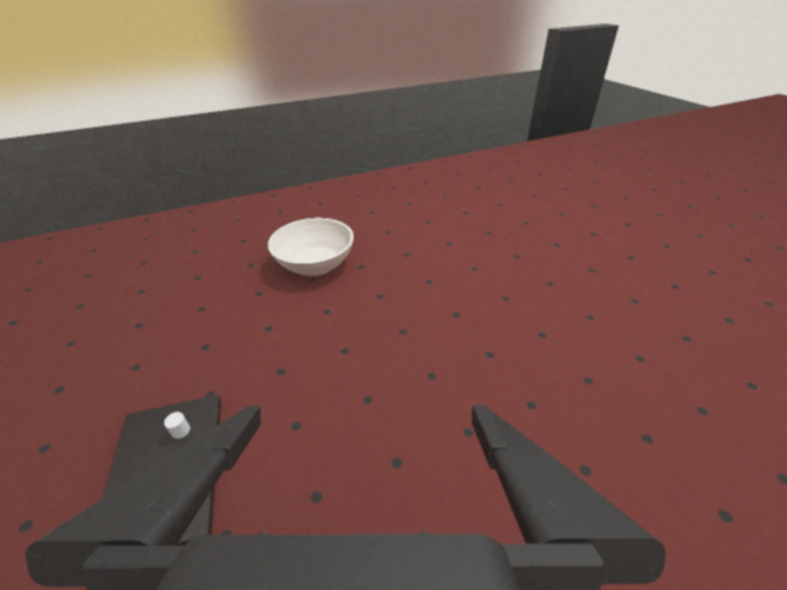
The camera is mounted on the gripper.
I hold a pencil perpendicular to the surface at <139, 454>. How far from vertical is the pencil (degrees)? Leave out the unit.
0
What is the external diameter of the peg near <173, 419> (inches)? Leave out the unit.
0.5
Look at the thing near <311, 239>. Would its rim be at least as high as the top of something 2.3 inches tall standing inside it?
No
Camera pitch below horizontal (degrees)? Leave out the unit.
40
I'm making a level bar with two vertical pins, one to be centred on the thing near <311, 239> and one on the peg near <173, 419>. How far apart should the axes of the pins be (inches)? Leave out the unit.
8.5
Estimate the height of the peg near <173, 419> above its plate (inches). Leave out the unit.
0.5
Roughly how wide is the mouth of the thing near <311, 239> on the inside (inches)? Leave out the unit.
3.3
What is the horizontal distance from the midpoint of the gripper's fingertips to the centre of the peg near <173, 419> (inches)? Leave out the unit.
5.9
